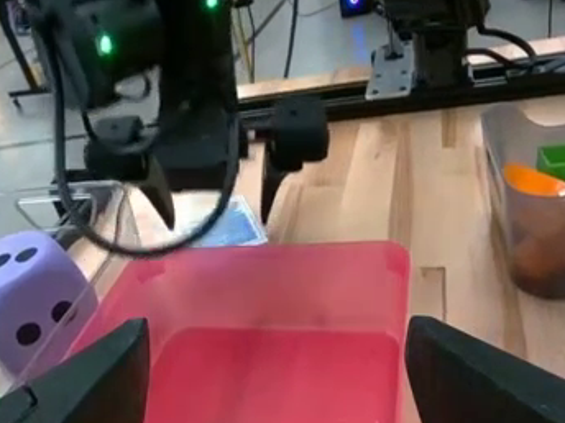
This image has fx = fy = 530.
**What's the distance from my viewpoint to pixel (329,41)?**
Looking through the camera, pixel (329,41) is about 139.9 inches away.

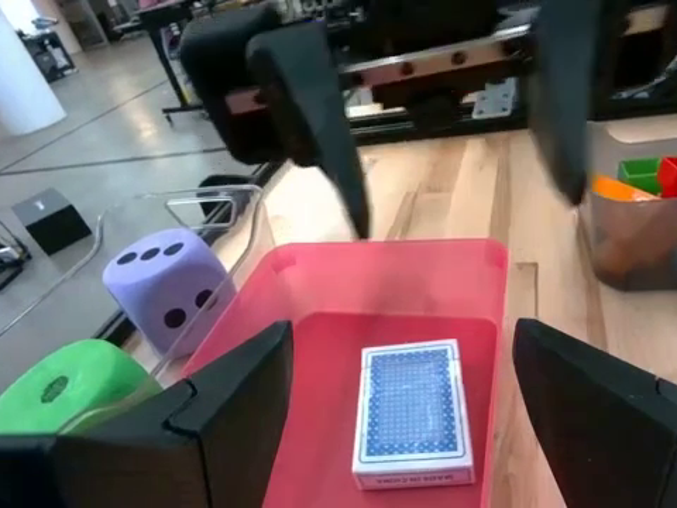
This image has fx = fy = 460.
**What's the distance from my viewpoint to pixel (519,134)?**
Looking through the camera, pixel (519,134) is about 22.4 inches away.

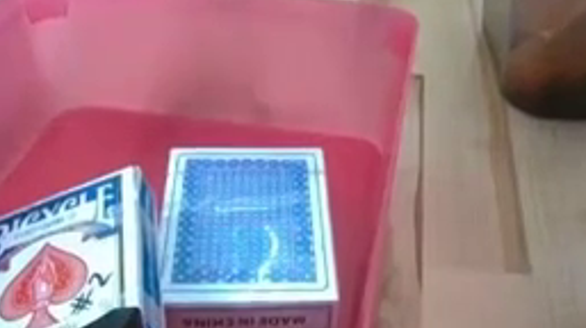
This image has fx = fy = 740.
**What's the distance from my viewpoint to pixel (573,115)?**
Looking through the camera, pixel (573,115) is about 14.9 inches away.

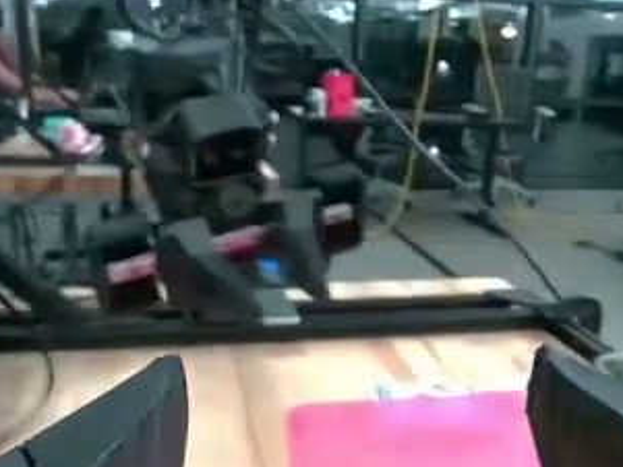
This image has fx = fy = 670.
**What's the distance from my viewpoint to pixel (232,296)?**
Looking through the camera, pixel (232,296) is about 14.8 inches away.

